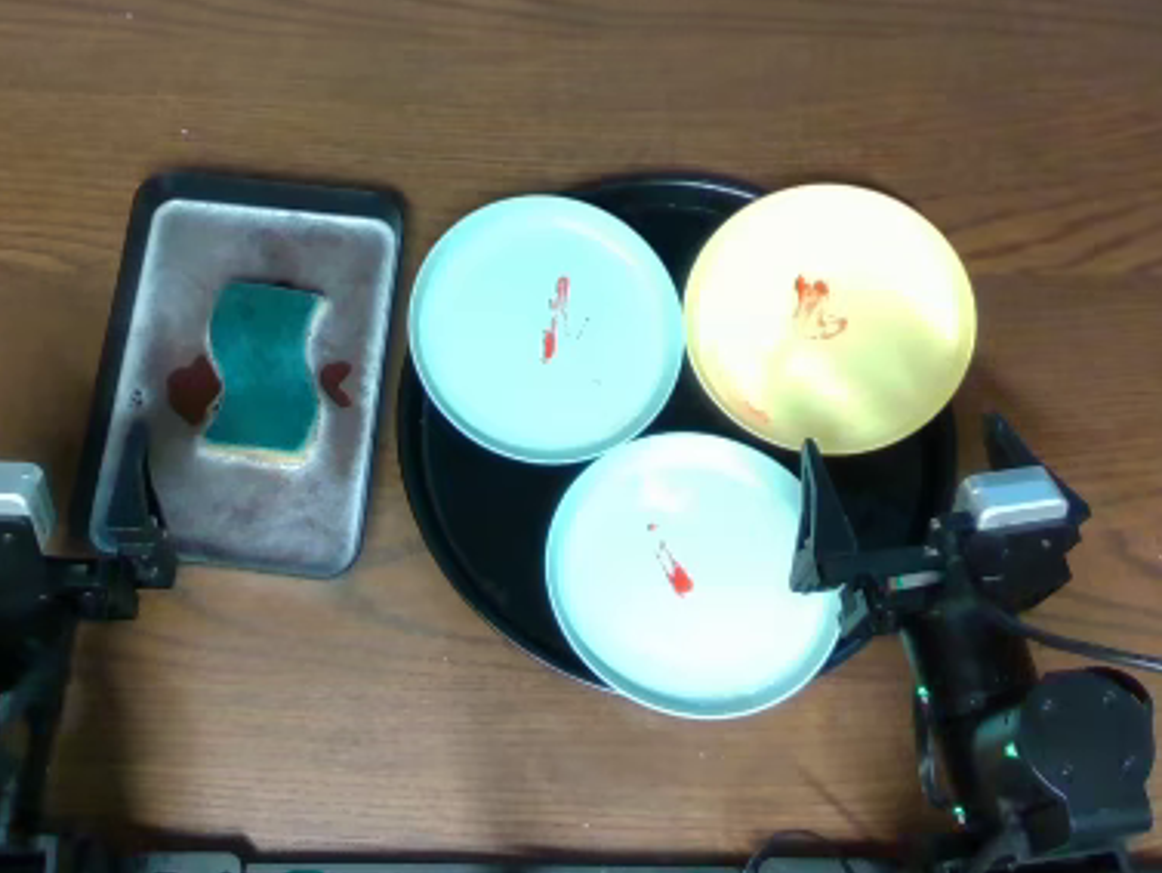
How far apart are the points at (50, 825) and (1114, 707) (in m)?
0.501
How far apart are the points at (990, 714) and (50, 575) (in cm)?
44.5
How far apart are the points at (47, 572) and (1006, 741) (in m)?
0.445
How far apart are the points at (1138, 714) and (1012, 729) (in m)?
0.051
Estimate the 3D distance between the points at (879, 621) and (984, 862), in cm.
12.2
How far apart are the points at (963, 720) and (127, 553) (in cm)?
41.5
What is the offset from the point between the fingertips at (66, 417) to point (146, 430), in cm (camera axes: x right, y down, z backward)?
4.6, 0.6, 1.5
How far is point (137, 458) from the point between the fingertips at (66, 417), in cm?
5.6
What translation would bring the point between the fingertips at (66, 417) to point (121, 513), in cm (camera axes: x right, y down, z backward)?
4.1, 4.5, 5.5
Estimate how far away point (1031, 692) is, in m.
0.600
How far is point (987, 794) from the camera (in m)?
0.658
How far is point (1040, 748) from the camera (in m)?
0.590
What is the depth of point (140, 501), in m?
0.704
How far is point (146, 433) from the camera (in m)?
0.737
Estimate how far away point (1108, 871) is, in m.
0.645
